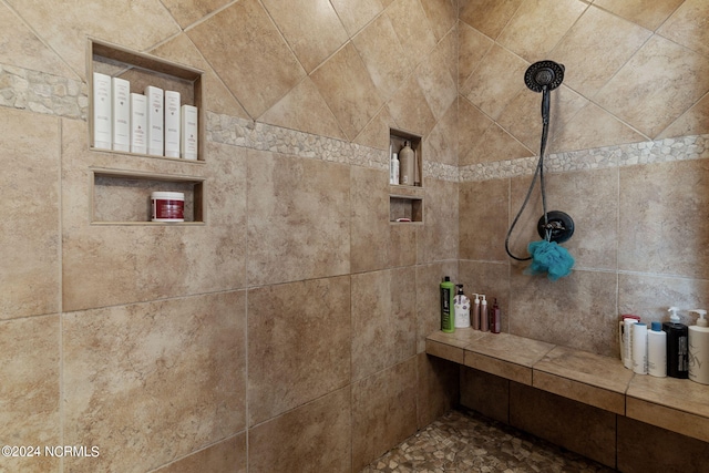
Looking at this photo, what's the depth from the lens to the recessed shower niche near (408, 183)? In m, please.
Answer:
approx. 1.749 m
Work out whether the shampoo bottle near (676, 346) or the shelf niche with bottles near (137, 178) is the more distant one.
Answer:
the shampoo bottle
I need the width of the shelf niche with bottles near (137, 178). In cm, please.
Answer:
approx. 29.9 cm
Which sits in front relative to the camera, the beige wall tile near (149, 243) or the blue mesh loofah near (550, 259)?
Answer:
the beige wall tile
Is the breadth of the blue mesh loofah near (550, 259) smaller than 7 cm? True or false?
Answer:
false
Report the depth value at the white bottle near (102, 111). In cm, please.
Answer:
approx. 99.1 cm
